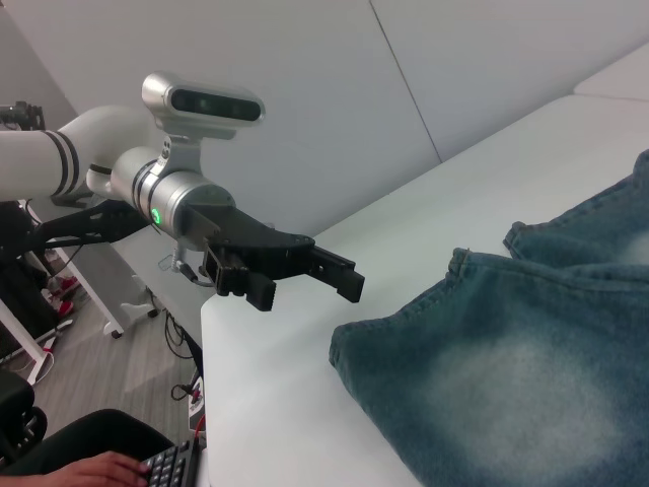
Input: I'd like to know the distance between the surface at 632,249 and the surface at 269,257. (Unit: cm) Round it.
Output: 28
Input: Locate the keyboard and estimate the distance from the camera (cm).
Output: 173,467, 84 cm
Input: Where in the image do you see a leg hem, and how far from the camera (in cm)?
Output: 418,305, 53 cm
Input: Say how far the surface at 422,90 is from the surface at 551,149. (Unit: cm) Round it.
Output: 21
